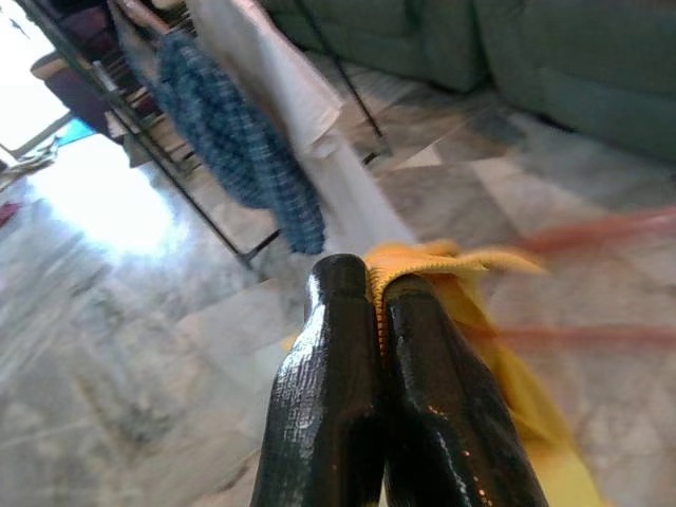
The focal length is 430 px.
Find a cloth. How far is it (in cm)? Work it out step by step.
Position in the image: (233, 136)
Edges: (159, 47), (322, 247)
Size in pixels = √((322 - 159)² + (247 - 47)²) = 258 px
Actual size ≈ 34.2 cm
Depth = focal length × actual size / size in pixels = 430 × 34.2 / 258 = 57.0 cm
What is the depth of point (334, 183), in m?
0.620
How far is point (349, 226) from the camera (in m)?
0.681
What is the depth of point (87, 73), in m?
0.943
